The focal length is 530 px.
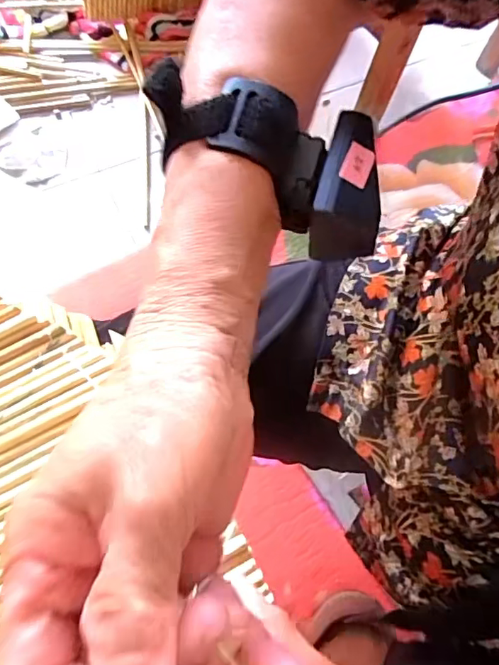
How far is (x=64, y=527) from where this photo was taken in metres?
0.16

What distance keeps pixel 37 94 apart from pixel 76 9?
195 millimetres

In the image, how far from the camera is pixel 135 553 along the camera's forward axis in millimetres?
148

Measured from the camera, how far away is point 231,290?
0.20 metres

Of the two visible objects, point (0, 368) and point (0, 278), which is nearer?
point (0, 368)

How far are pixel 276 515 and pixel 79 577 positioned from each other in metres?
0.50

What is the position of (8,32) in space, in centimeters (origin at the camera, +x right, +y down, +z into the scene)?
(-41.0, -50.7, 85.4)

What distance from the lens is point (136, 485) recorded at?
0.500 feet

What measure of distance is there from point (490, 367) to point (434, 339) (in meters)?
0.09

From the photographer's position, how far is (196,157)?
215 millimetres

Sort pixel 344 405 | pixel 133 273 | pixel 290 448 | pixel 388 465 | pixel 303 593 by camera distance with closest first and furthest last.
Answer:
pixel 388 465, pixel 344 405, pixel 290 448, pixel 303 593, pixel 133 273

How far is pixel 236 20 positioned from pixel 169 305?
140 millimetres

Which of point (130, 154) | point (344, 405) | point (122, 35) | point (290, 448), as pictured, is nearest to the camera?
point (344, 405)

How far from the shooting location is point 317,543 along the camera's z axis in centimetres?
62.4

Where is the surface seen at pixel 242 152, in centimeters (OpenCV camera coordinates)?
(-0.4, -7.4, 21.6)

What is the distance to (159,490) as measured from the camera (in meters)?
0.15

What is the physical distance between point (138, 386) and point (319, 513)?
0.52 meters

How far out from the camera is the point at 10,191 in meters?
0.76

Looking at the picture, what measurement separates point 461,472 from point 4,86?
0.87 metres

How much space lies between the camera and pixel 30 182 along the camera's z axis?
0.77m

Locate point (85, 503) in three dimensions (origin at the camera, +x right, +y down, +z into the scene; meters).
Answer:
(-0.050, 0.051, 0.159)

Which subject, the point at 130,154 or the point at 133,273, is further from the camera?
the point at 130,154

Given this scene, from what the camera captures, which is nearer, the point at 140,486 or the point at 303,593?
the point at 140,486
